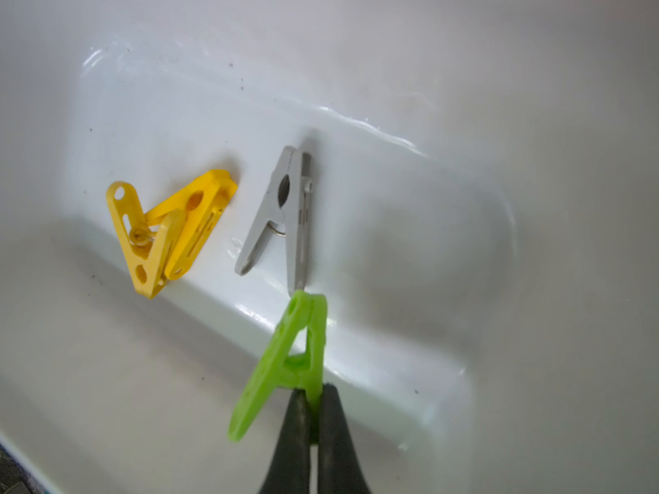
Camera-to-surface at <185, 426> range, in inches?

Approximately 4.7 inches.

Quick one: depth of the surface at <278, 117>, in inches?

Somewhere near 4.3 inches.

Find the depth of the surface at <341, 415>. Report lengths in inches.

The camera is 3.1 inches from the surface at <341, 415>.

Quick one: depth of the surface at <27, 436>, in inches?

Roughly 3.8 inches from the viewpoint.

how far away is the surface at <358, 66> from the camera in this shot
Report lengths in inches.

It's about 3.8 inches away.

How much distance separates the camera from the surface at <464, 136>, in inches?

Roughly 3.7 inches from the viewpoint.

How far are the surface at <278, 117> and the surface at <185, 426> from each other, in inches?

Around 5.2 inches, point to point.

